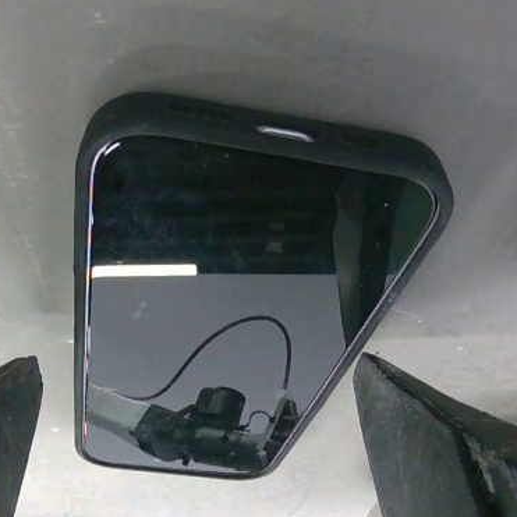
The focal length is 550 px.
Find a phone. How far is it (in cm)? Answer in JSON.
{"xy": [250, 241], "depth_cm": 12.0}
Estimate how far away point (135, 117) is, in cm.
10.0
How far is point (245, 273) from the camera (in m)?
0.128
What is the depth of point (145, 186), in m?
0.109
